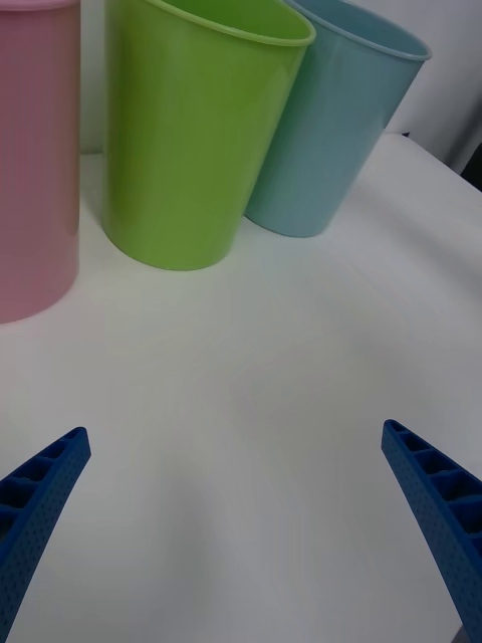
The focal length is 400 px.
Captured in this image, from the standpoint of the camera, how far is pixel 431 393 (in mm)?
402

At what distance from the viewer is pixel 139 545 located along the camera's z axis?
0.802ft

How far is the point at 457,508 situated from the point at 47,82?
0.261 meters

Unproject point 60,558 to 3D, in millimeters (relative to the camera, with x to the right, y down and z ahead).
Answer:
(-105, 138, 230)

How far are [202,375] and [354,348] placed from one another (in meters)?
0.168

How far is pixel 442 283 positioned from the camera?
1.739ft

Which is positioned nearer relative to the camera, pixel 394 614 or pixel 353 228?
pixel 394 614

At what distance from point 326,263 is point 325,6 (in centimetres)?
28.2

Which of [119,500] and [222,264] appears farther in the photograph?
[222,264]

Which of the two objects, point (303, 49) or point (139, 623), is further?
point (303, 49)

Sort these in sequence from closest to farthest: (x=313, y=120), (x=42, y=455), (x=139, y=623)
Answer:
(x=42, y=455) → (x=139, y=623) → (x=313, y=120)

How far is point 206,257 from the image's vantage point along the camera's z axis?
40.1cm

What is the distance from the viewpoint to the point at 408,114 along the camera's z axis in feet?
2.832

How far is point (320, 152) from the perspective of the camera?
1.365 ft

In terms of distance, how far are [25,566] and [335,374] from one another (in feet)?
1.025

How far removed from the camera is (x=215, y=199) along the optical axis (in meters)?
0.346

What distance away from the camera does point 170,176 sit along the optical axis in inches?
12.62

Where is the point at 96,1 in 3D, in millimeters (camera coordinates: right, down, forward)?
(-138, -312, 380)

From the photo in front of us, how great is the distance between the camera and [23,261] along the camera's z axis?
0.272m

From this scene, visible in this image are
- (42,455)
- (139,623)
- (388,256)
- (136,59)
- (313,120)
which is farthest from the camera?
(388,256)

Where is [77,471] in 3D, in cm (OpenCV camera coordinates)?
(-5.8, 5.3, 14.1)

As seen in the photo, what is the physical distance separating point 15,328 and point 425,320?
0.430 meters

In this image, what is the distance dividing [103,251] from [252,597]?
12.36 inches
